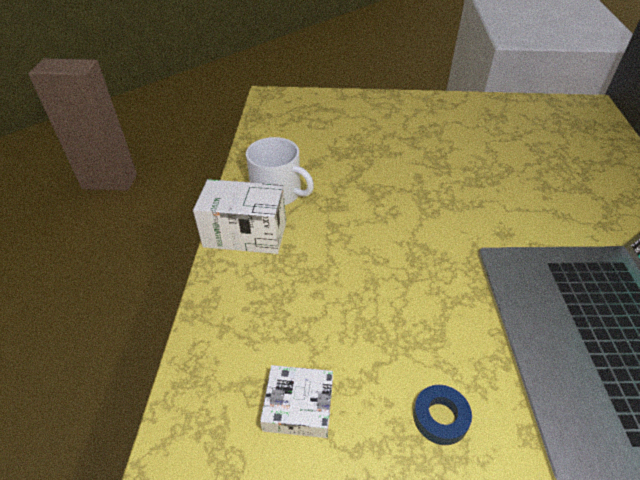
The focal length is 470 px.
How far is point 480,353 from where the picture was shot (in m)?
0.600

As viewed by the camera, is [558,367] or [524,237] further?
[524,237]

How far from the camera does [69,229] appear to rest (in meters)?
2.050

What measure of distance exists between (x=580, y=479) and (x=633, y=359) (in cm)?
18.1

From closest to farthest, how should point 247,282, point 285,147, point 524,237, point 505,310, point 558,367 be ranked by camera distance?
point 558,367 → point 505,310 → point 247,282 → point 524,237 → point 285,147

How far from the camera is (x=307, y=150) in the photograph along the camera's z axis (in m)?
0.914

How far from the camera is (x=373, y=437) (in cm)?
52.6

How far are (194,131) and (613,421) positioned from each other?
2.432 m

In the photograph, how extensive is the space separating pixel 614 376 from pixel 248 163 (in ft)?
1.913

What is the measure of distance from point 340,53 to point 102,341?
2475 mm

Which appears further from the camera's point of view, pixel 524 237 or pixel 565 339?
pixel 524 237

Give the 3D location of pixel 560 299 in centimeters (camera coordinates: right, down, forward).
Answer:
(32.8, 8.1, 64.5)

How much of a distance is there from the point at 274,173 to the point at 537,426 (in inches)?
19.55

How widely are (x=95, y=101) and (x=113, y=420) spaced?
123.2 cm

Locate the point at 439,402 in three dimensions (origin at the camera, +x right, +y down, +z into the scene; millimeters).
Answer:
(139, 189, 550)

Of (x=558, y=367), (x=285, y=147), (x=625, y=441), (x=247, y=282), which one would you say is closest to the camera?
(x=625, y=441)

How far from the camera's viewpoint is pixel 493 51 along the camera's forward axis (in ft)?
3.932

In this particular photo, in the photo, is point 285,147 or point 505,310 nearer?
point 505,310

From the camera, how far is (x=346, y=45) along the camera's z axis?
3.359m

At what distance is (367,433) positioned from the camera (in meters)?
0.530

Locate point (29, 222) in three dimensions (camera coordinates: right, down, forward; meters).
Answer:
(-1.280, -0.077, 2.082)

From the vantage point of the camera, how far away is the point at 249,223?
2.239 feet

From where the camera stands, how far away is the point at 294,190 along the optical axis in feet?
2.603
